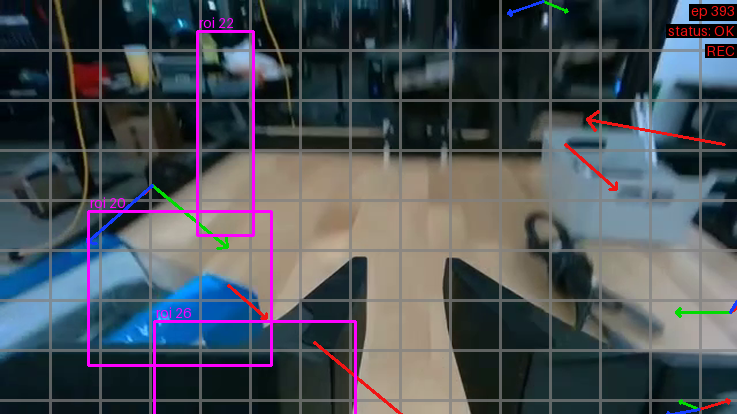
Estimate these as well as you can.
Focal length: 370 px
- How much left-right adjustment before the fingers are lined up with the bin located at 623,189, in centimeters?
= right by 25.8
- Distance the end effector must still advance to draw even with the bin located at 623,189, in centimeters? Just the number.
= 28.4
